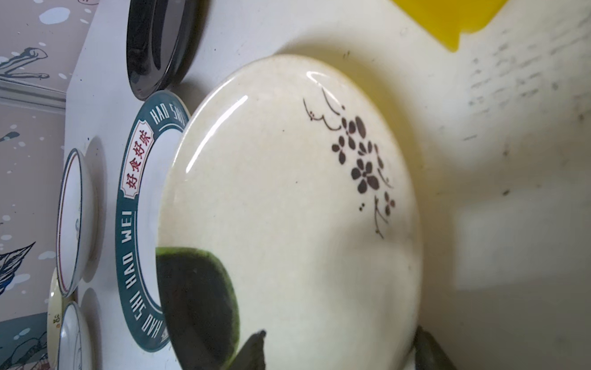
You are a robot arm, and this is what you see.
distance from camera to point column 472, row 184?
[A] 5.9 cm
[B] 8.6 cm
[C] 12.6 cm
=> B
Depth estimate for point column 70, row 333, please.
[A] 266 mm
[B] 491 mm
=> B
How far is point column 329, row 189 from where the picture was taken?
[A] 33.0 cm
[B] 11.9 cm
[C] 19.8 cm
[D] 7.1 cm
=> B
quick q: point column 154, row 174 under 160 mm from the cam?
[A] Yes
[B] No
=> B
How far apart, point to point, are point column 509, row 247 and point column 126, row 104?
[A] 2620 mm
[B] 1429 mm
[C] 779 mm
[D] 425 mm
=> D
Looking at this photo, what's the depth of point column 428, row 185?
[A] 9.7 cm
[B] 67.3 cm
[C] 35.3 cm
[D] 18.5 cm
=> A
